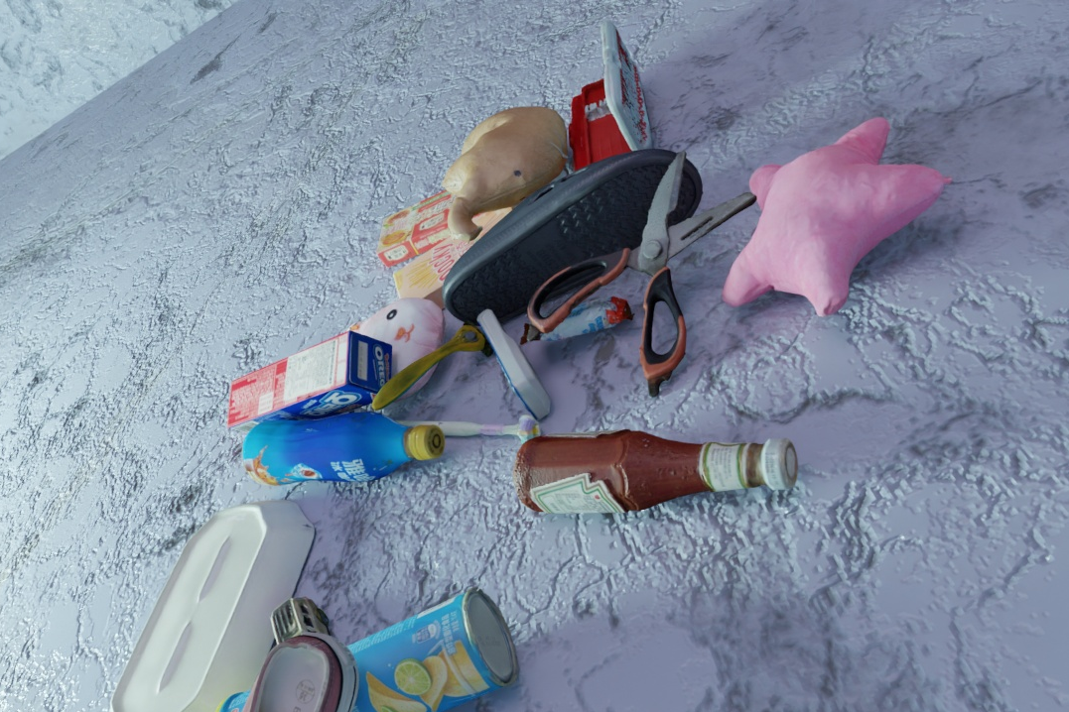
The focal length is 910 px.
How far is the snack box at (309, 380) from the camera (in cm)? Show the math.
Opposite edges: (227, 411), (391, 359)
Physical span ≈ 17.2 cm
Apparent span = √((391 − 227)² + (411 − 359)²) = 172 px
Distance from the camera = focal length × physical span ÷ apparent span = 910 × 17.2 ÷ 172 = 91.0 cm
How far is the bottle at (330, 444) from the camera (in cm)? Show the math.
Opposite edges: (242, 451), (444, 444)
Physical span ≈ 18.8 cm
Apparent span = √((444 − 242)² + (451 − 444)²) = 202 px
Distance from the camera = focal length × physical span ÷ apparent span = 910 × 18.8 ÷ 202 = 84.7 cm
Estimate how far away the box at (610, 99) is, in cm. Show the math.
Opposite edges: (605, 21), (634, 150)
Physical span ≈ 14.6 cm
Apparent span = √((634 − 605)² + (150 − 21)²) = 132 px
Distance from the camera = focal length × physical span ÷ apparent span = 910 × 14.6 ÷ 132 = 100.7 cm
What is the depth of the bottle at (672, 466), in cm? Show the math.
Opposite edges: (513, 471), (798, 471)
Physical span ≈ 20.4 cm
Apparent span = 798 − 513 = 285 px
Distance from the camera = focal length × physical span ÷ apparent span = 910 × 20.4 ÷ 285 = 65.1 cm
